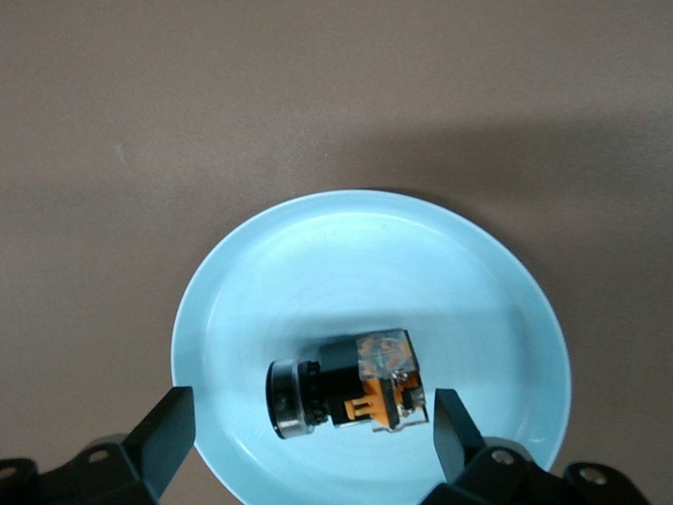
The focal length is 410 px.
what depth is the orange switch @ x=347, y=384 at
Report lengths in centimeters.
The orange switch @ x=347, y=384 is at a depth of 17.1 centimeters.
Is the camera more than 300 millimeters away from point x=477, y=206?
no
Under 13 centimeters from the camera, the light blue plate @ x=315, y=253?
no
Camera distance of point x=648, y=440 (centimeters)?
From the lens, point x=648, y=440 is about 19.1 centimeters away.
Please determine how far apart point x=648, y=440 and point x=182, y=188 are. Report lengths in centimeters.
Point x=648, y=440 and point x=182, y=188 are 25.5 centimeters apart.
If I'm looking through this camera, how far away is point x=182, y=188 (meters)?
Measured from the camera, point x=182, y=188 is 0.202 meters away.
